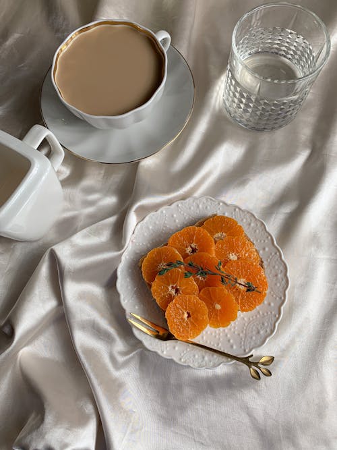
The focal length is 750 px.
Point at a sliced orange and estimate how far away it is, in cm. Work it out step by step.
Pixel: (244, 278)
Endpoints: (239, 260), (254, 308)
Size in the image = sqrt((254 - 239)^2 + (308 - 260)^2) = 50 px
Real size ≈ 4.6 cm
Distance = focal length * real size / size in the image = 750 * 4.6 / 50 = 69.0 cm
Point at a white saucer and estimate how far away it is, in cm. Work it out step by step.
Pixel: (133, 135)
Endpoints: (57, 137), (193, 102)
Size in the image = sqrt((193 - 57)^2 + (137 - 102)^2) = 140 px
Real size ≈ 13.8 cm
Distance = focal length * real size / size in the image = 750 * 13.8 / 140 = 73.9 cm
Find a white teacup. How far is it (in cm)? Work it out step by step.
Pixel: (131, 113)
Endpoints: (94, 125), (139, 25)
Size in the image = sqrt((139 - 94)^2 + (125 - 25)^2) = 110 px
Real size ≈ 10.3 cm
Distance = focal length * real size / size in the image = 750 * 10.3 / 110 = 70.2 cm
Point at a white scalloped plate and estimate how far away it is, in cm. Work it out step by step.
Pixel: (211, 337)
Endpoints: (137, 225), (266, 340)
Size in the image = sqrt((266 - 137)^2 + (340 - 225)^2) = 173 px
Real size ≈ 16.3 cm
Distance = focal length * real size / size in the image = 750 * 16.3 / 173 = 70.7 cm
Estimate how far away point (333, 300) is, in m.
0.732
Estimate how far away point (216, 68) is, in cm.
79.7
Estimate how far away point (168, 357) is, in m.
0.688
